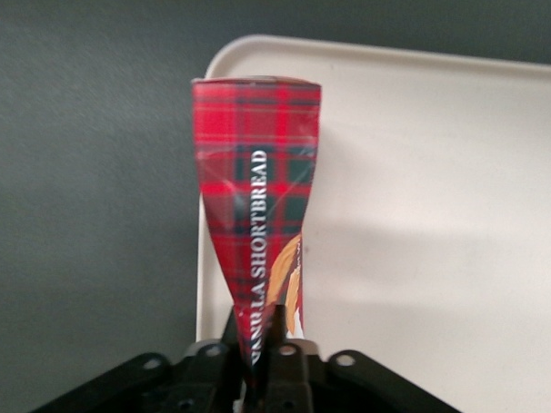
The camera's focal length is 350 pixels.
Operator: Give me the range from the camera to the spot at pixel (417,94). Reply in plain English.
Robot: The camera's distance to the spot at pixel (417,94) comes out to 8.7 in.
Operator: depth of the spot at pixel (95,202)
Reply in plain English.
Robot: The picture puts the spot at pixel (95,202) at a depth of 8.4 in.
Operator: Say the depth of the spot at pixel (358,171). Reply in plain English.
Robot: The camera's distance to the spot at pixel (358,171) comes out to 8.8 in.
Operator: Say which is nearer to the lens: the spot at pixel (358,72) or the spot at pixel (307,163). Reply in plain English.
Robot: Of the spot at pixel (358,72) and the spot at pixel (307,163), the one in front from the camera's view is the spot at pixel (307,163).
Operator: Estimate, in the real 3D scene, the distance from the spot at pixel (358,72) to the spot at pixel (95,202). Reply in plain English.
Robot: Taking depth into account, the spot at pixel (358,72) and the spot at pixel (95,202) are 7.1 in apart.
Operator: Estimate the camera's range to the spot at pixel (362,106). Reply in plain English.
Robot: From the lens, the spot at pixel (362,106) is about 8.7 in away.
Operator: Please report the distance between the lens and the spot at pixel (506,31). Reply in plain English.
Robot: The distance between the lens and the spot at pixel (506,31) is 9.0 in.
